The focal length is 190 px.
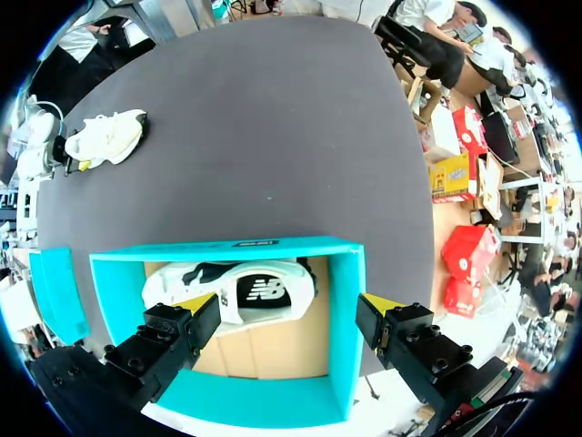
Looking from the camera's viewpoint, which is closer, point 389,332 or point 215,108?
point 389,332

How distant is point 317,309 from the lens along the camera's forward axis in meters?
0.305

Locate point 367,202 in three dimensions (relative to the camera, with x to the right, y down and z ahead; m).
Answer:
(0.136, -0.035, 0.314)

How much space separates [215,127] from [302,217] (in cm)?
23.4

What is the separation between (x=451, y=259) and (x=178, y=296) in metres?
1.491

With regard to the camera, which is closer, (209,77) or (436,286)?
(209,77)

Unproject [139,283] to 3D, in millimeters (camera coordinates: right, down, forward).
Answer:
(-289, 117, 275)

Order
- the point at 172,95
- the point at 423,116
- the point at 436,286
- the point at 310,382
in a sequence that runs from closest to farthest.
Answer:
the point at 310,382
the point at 172,95
the point at 423,116
the point at 436,286

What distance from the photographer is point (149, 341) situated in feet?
0.153

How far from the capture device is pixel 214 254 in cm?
16.8

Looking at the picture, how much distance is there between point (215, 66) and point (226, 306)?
48.1 cm

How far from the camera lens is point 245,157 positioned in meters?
0.310

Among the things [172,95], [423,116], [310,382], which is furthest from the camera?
[423,116]

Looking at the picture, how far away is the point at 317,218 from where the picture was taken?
12.25 inches

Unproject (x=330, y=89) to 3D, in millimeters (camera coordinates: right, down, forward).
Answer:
(83, -269, 316)

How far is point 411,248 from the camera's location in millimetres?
315

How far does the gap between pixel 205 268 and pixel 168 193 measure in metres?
0.171

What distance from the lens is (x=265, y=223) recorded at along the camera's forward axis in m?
0.310

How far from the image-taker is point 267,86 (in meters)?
0.313

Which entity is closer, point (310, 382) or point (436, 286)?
point (310, 382)

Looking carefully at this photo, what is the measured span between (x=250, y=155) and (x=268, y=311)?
0.248 metres

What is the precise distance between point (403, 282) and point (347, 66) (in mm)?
483

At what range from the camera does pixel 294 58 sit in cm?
31.5
